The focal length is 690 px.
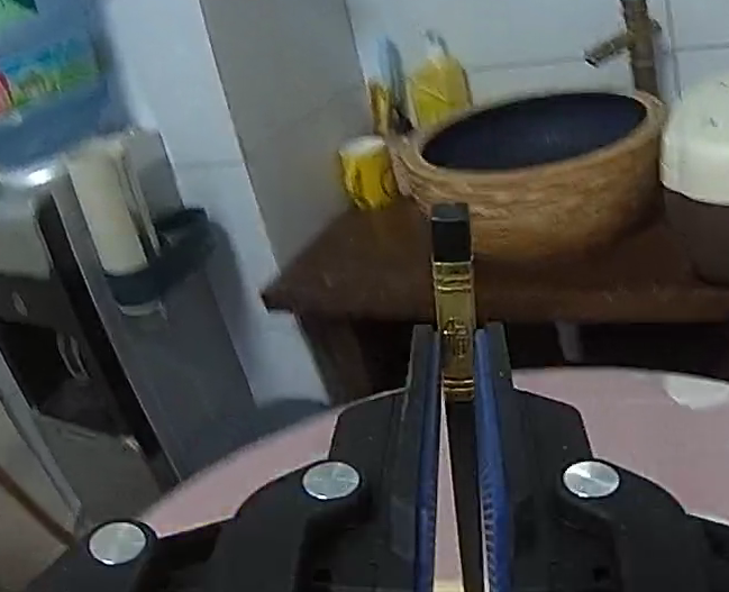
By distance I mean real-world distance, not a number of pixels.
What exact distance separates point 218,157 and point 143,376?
37.1cm

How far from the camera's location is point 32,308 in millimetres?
1010

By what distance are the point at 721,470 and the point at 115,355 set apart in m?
0.85

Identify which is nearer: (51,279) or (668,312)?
(668,312)

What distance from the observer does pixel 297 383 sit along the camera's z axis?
1259 mm

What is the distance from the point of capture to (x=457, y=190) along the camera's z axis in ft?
2.82

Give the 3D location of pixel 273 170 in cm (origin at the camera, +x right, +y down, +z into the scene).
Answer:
(-14.8, -19.9, 109.7)

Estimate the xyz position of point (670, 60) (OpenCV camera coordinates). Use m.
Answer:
(0.516, -0.390, 1.038)

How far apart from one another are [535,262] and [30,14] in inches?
31.36

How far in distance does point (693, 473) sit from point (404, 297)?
49.4 cm

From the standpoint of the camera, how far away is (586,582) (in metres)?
0.07

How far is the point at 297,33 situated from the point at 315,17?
0.236ft

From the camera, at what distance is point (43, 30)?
0.88m

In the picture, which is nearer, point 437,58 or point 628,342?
point 628,342

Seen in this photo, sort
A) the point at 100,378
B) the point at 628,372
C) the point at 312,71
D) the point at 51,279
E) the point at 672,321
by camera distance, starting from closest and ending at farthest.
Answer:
the point at 628,372 → the point at 672,321 → the point at 51,279 → the point at 100,378 → the point at 312,71

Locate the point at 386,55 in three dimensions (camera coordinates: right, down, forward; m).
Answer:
(0.038, -0.449, 1.242)

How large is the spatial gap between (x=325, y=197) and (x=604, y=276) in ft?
1.82

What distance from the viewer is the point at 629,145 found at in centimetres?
80.6

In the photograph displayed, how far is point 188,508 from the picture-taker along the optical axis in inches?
26.31

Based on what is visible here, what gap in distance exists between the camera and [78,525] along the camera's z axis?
132.6 centimetres

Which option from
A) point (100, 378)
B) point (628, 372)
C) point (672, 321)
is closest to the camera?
point (628, 372)

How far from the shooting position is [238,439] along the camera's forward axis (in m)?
1.19

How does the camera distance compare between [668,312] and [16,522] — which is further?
[16,522]
